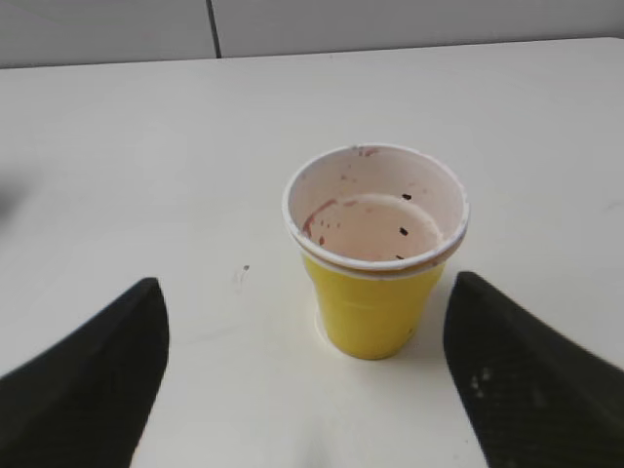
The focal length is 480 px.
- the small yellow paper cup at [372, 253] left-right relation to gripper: Right.
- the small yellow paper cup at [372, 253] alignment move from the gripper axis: 0.03 metres to the right, 0.05 metres down.
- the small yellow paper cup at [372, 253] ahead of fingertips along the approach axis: 0.11 metres.
